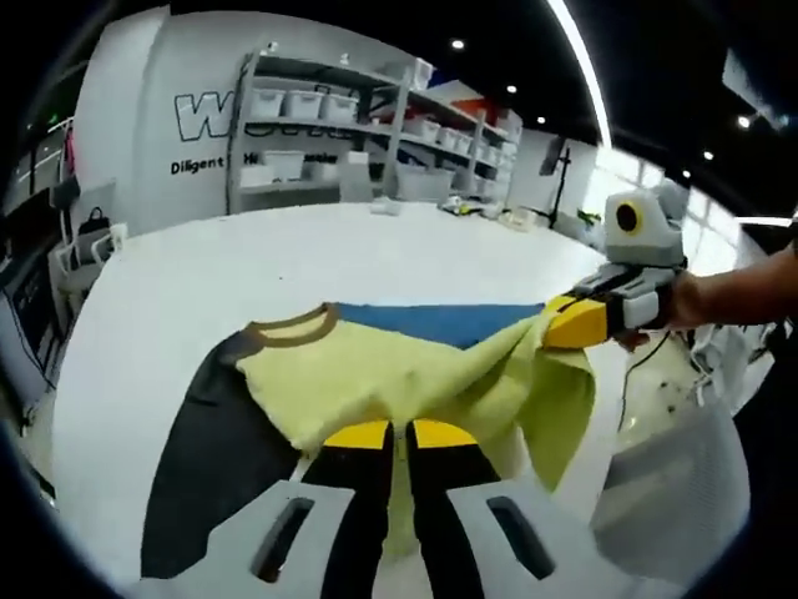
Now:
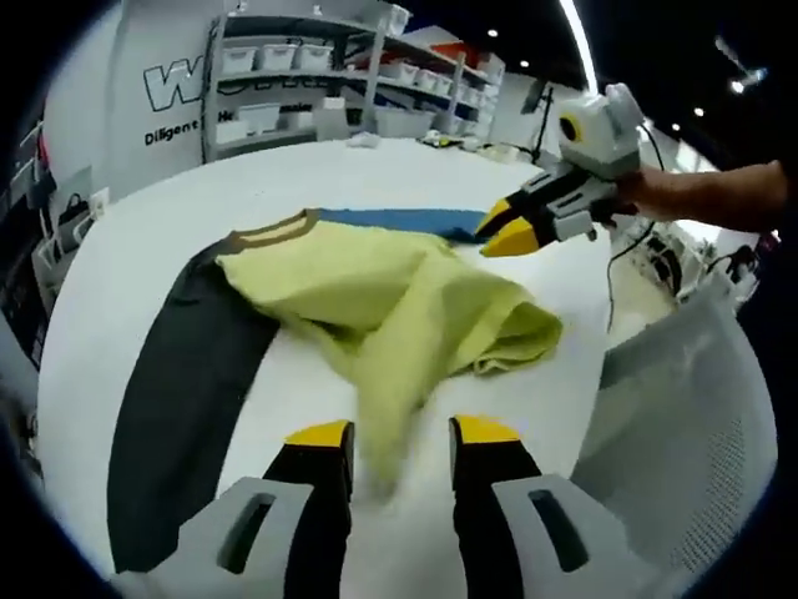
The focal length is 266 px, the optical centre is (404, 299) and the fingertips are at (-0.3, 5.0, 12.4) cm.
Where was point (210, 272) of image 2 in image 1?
[229, 371]
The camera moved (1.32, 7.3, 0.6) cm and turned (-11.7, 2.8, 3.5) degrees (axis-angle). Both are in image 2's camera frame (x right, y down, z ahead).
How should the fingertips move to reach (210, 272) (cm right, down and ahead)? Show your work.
Match in image 1: (229, 371)
Lens distortion: too large to triangulate
Depth by eye ≈ 23.9 cm
Right of the camera ≈ -21.8 cm
Down from the camera ≈ -3.0 cm
From the fingertips = (right, down, depth) - fingertips = (-21.8, -3.0, 23.9) - (-0.3, 5.0, 12.4) = (-21.5, -8.0, 11.5) cm
Between the fingers? no
